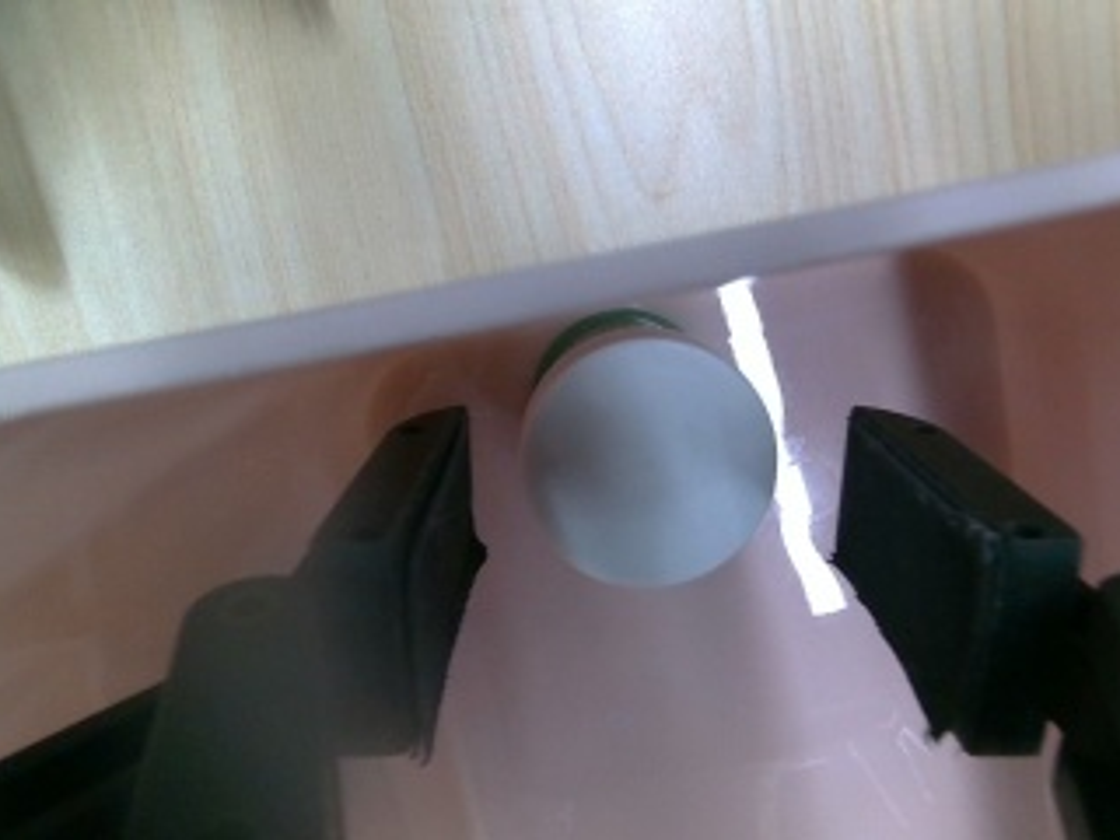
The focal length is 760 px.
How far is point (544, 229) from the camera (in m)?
0.166
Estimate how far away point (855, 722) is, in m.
0.185
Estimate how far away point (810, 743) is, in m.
0.186
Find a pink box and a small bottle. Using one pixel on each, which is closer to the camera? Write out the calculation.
Pink box: pixel (288, 344), depth ≈ 4.4 cm
Small bottle: pixel (652, 463), depth ≈ 11.8 cm
Compare the depths: 4.4 < 11.8
Closer to the camera: pink box
